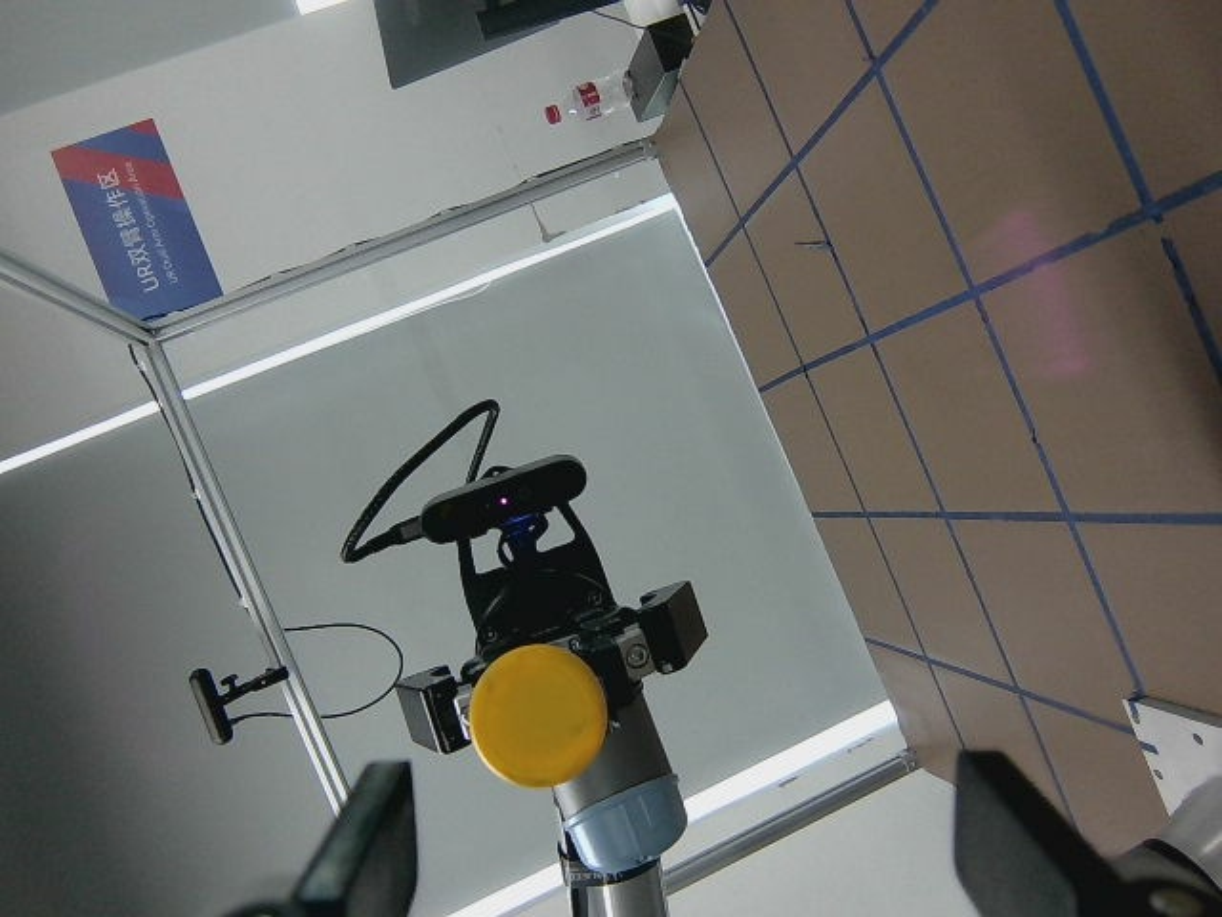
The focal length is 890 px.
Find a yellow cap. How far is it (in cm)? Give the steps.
Pixel: (537, 702)
Edge pixels: (538, 644), (538, 786)
Size in pixels = 786 − 644 = 142 px
True size ≈ 3.8 cm
Distance = focal length × true size / size in pixels = 890 × 3.8 / 142 = 23.8 cm
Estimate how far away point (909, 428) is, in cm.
110.7
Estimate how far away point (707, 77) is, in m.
1.241
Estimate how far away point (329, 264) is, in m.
1.510
